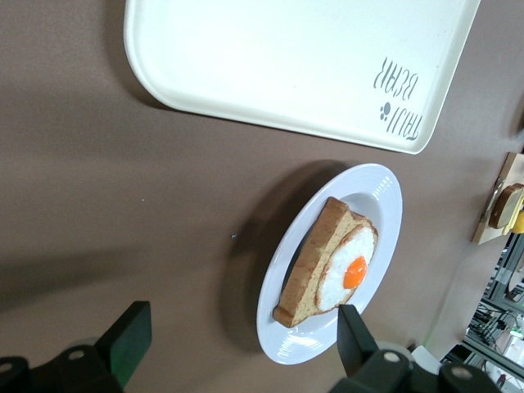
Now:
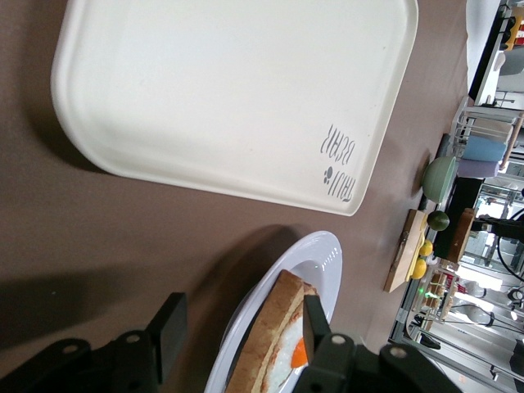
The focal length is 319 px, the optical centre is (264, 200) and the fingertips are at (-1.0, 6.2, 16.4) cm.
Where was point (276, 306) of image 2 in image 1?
[323, 228]
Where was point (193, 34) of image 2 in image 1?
out of view
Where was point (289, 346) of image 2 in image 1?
[340, 268]
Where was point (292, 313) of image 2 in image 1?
[342, 237]
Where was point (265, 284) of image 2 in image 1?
[312, 207]
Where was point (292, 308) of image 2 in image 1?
[340, 231]
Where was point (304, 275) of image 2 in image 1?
[358, 208]
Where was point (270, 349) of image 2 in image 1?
[319, 265]
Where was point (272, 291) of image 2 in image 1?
[320, 215]
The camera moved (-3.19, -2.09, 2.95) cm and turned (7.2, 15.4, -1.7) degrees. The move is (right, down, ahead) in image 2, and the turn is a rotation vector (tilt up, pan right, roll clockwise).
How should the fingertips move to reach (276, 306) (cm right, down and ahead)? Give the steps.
Same point in image 1: (323, 228)
Lens distortion: small
Without the rotation = (323, 228) rotated by (-7.2, -15.4, 1.7) degrees = (235, 269)
Shift in x = 235 − 276 = -41 px
Pixels from centre = 235 − 264 = -29 px
Depth = (focal length × move right − pixels from centre × move ahead) ÷ shift = (319 × (-3.19) − (-29) × 2.95) ÷ (-41) = (-1017.61 − (-85.55)) ÷ (-41) = -932.06 ÷ (-41) = 22.7 cm
Right of the camera = (x − centre x) × depth ÷ focal length = (276 − 264) × 22.7 ÷ 319 = 0.9 cm
Down from the camera = (y − centre y) × depth ÷ focal length = (306 − 200) × 22.7 ÷ 319 = 7.5 cm
Offset = (right, down, depth) − fingertips = (0.9, 7.5, 22.7) − (-1.0, 6.2, 16.4) = (1.9, 1.3, 6.3) cm
Between the fingers? no
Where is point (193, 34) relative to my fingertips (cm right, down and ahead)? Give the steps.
Same point in image 1: out of view, so can't triangulate
Estimated depth ≈ 15.5 cm
Right of the camera = (x − centre x) × depth ÷ focal length = (193 − 264) × 15.5 ÷ 319 = -3.4 cm
Down from the camera = (y − centre y) × depth ÷ focal length = (34 − 200) × 15.5 ÷ 319 = -8.1 cm
Offset = (right, down, depth) − fingertips = (-3.4, -8.1, 15.5) − (-1.0, 6.2, 16.4) = (-2.4, -14.3, -0.9) cm
Between the fingers? no
